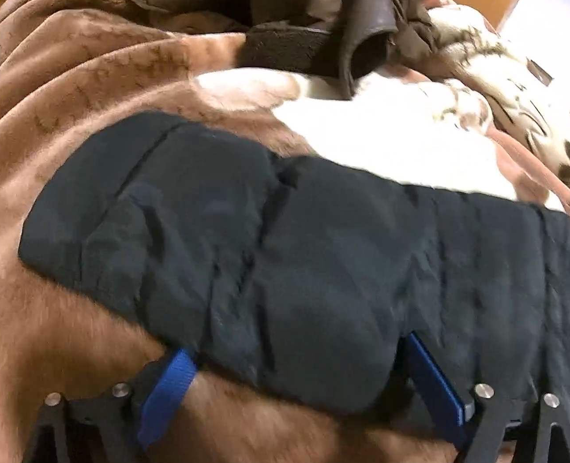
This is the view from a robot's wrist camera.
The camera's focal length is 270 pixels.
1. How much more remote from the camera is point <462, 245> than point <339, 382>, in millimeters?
Roughly 34 millimeters.
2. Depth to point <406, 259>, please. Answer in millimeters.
Roughly 104 millimeters.
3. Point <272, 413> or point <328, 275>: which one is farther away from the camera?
Point <328, 275>.
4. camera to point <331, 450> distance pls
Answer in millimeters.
Roughly 68 millimeters.
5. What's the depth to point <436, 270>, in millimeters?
Roughly 106 millimeters.
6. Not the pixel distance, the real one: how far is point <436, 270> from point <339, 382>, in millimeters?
Roughly 66 millimeters.
